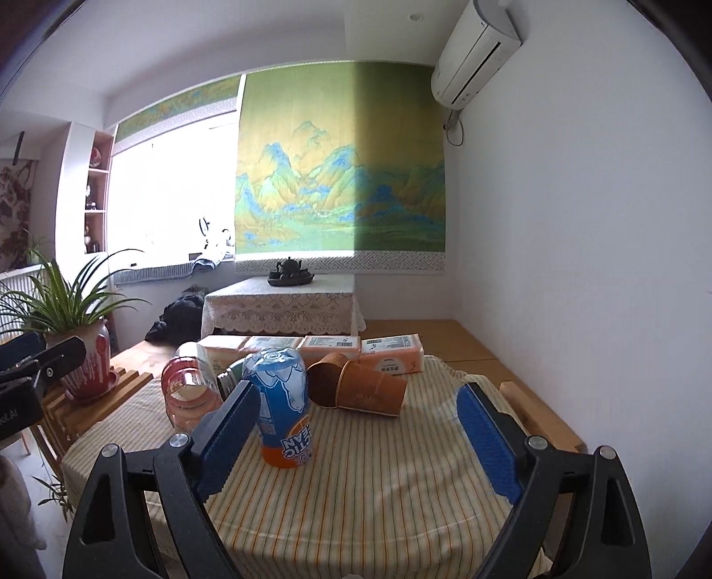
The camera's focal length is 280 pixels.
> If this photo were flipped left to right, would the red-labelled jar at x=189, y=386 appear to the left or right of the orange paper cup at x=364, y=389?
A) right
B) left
A)
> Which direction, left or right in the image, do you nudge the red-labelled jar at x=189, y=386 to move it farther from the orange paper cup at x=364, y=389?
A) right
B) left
B)
